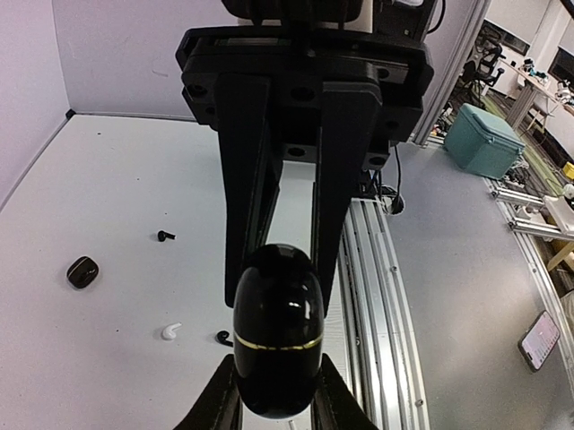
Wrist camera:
Out of the black charging case at pixel (x=279, y=327) and the spot at (x=190, y=222), which is closer in? -> black charging case at pixel (x=279, y=327)
Along the viewing direction, how far away is the spot at (x=258, y=283), in cm? Leave out the unit. -> 8.6
Camera-to-spot at (x=472, y=384) range, in cm? Leave out the unit. -> 39.0
Looking at this photo, what's the depth of the spot at (x=21, y=140), in cm? Leave out the unit. -> 53.4
The spot at (x=77, y=174) is it farther from camera than the spot at (x=205, y=377)? True or false? -> true
